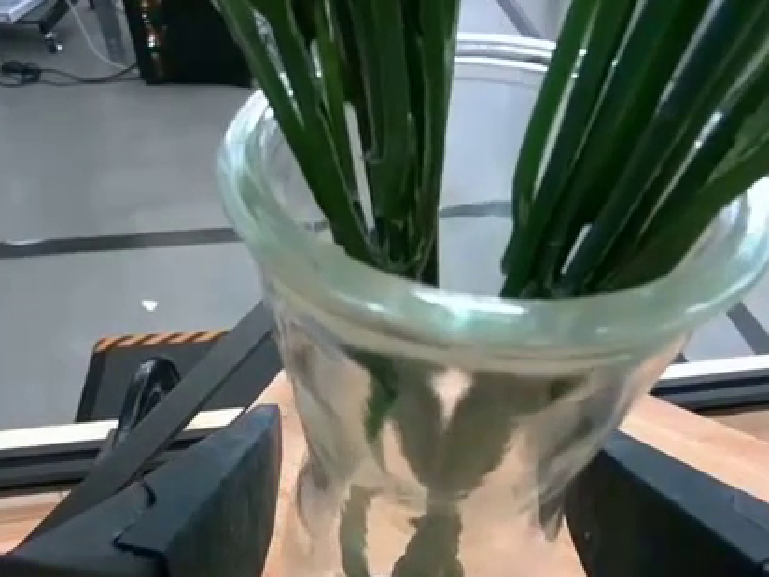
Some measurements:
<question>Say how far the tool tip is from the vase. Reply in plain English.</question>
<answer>Distance from the fingertips to the vase: 4.6 centimeters.</answer>
